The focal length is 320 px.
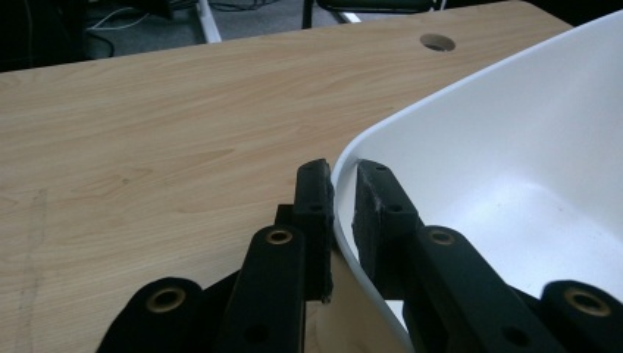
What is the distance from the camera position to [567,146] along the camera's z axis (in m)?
0.236

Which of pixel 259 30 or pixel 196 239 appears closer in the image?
pixel 196 239

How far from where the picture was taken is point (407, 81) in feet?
1.245

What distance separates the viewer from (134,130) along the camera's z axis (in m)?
0.306

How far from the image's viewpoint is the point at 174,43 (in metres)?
1.530

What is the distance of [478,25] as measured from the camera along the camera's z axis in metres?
0.485

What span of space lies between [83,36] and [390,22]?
160.8 centimetres

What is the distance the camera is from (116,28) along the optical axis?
5.239ft

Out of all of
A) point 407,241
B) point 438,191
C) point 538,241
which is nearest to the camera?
point 407,241

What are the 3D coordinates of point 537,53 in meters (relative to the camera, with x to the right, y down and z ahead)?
(0.129, -0.069, 0.179)

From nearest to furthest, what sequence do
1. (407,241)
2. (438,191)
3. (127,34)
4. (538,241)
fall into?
(407,241)
(438,191)
(538,241)
(127,34)

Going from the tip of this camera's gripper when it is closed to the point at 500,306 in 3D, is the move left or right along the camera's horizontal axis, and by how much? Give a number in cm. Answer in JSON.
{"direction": "right", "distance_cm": 2.0}

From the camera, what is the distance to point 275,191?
267 mm

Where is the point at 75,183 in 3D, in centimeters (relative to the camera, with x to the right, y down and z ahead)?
(-19.5, 0.6, 26.3)

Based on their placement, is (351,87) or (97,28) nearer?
(351,87)

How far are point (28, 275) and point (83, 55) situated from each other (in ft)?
5.038

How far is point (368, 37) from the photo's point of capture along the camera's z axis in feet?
1.446

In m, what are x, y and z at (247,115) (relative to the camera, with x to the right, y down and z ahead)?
(-0.064, -0.062, 0.327)

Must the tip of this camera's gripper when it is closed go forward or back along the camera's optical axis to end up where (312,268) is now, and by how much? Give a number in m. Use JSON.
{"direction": "back", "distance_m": 0.033}

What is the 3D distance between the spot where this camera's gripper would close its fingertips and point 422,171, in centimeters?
8.7

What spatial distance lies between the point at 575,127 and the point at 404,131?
0.547 ft

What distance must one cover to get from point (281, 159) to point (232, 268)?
0.353 feet

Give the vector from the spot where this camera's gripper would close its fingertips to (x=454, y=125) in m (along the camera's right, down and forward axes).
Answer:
(0.069, -0.034, 0.062)

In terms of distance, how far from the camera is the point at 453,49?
1.427 feet

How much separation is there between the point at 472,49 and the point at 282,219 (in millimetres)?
459

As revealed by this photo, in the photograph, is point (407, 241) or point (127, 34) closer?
point (407, 241)

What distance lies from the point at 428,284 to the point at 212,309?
43 millimetres
